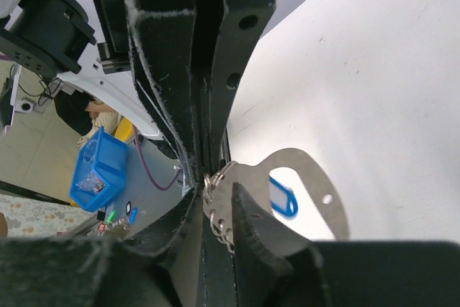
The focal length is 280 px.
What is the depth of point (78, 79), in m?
0.402
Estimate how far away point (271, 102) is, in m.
0.552
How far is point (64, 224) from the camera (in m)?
2.352
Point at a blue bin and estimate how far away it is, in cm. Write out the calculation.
Position in the image: (103, 153)
Edges: (91, 211), (110, 135)
Size in the image = sqrt((110 - 91)^2 + (211 - 135)^2) = 78 px
Physical size: about 25.6 cm
Distance from the camera = focal length * physical size / size in the image = 280 * 25.6 / 78 = 91.9 cm
